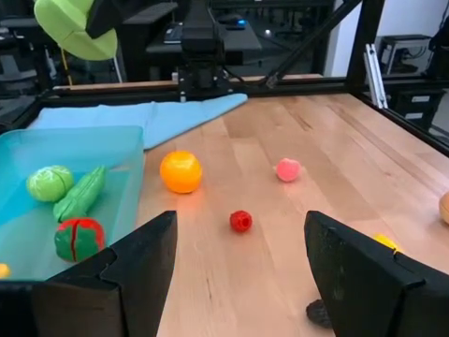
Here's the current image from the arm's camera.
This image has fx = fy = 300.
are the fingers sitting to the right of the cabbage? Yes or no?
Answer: Yes
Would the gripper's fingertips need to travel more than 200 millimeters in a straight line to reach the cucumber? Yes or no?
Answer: Yes
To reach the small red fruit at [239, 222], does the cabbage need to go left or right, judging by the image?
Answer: Right
